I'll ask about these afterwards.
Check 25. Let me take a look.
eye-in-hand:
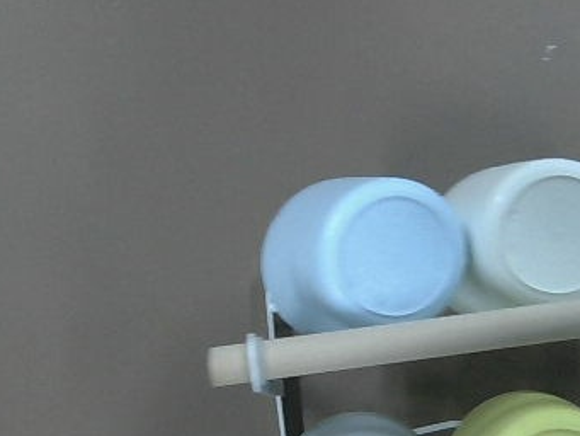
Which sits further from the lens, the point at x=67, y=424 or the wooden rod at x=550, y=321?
point at x=67, y=424

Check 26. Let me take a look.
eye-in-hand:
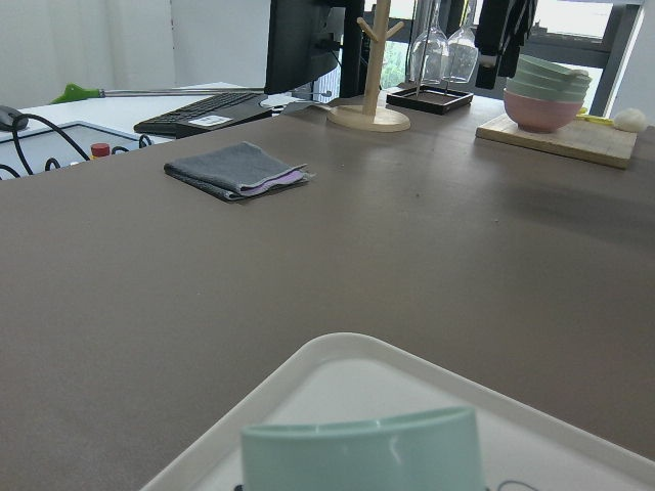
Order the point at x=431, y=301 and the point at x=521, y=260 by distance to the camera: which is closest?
point at x=431, y=301

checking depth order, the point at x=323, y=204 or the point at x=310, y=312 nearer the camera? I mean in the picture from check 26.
point at x=310, y=312

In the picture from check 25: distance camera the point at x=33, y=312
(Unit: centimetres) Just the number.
44.7

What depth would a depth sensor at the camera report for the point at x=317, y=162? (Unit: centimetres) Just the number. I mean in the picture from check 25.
45.9

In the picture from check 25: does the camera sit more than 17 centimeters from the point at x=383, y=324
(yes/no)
Yes

